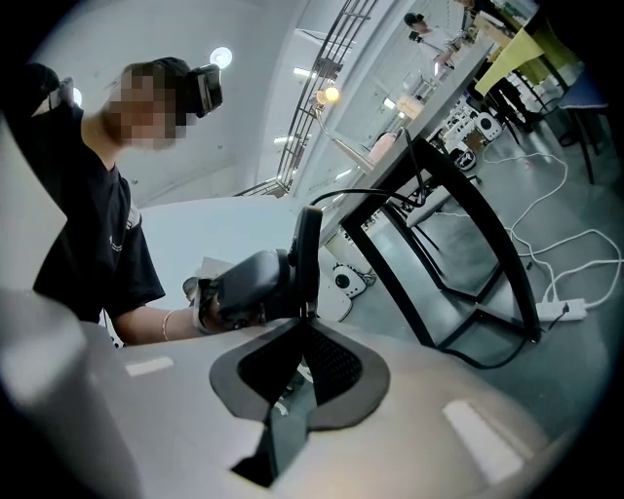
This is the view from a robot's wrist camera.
Subtracting the depth of the spot at (262, 212) from that of the spot at (285, 151) gives 1.7 m.
The distance from the spot at (214, 171) to the spot at (262, 212) is 4.9 m.
The camera's distance to the spot at (214, 171) comes out to 5.1 m.
The z-distance from the camera to the spot at (288, 245) is 2.3 m.
From the spot at (288, 245) to the spot at (173, 218) it is 1.8 m.
The spot at (173, 218) lies at roughly 1.7 m from the camera.
The camera sees the spot at (206, 198) at a depth of 5.9 m.
